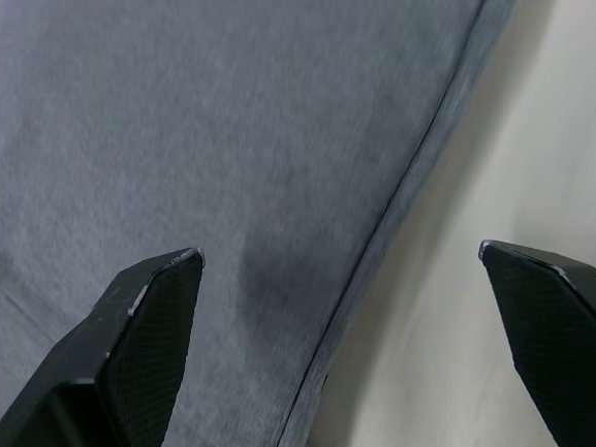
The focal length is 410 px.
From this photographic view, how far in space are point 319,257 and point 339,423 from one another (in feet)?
0.20

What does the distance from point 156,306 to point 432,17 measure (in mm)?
104

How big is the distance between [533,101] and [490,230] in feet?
0.15

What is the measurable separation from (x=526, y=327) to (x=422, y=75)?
0.07 metres

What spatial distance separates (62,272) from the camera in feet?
0.48

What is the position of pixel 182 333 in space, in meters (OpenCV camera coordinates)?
(-0.024, 0.023, 0.086)

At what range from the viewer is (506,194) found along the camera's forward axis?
5.11 inches

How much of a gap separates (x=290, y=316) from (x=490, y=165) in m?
0.08

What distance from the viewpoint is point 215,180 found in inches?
4.92

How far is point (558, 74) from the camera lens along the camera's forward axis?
0.13m

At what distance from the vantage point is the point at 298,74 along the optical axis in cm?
12.4

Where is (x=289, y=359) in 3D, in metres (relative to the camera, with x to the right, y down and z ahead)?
(-0.002, 0.039, 0.117)

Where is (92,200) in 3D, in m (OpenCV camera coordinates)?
(-0.071, -0.008, 0.142)

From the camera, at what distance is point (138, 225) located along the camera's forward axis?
13.2cm

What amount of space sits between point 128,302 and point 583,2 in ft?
0.54

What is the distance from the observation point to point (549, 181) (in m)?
0.12

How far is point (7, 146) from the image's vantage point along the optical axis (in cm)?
16.3

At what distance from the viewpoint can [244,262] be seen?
0.12 m
